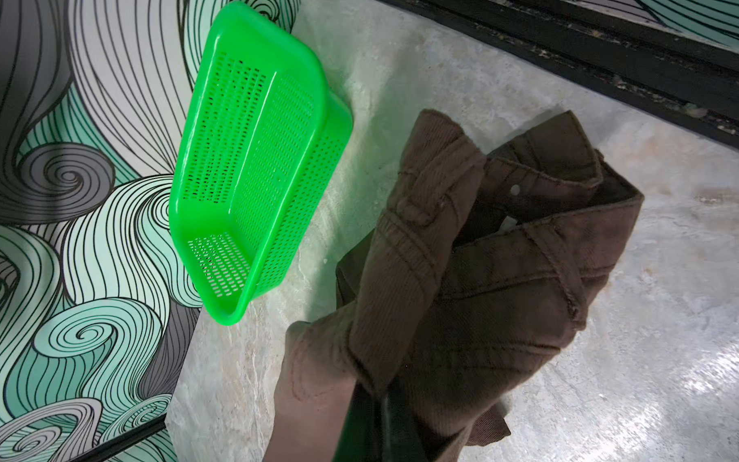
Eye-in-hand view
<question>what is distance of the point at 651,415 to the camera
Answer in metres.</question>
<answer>The point at 651,415 is at a depth of 0.211 m.</answer>
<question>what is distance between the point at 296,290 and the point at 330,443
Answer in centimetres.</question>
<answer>The point at 296,290 and the point at 330,443 are 35.7 cm apart.</answer>
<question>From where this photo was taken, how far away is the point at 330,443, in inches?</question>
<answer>Relative to the camera, the point at 330,443 sits at a depth of 4.5 in.</answer>
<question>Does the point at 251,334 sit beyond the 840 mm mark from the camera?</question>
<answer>no</answer>
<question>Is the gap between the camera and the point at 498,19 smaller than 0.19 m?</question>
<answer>no</answer>
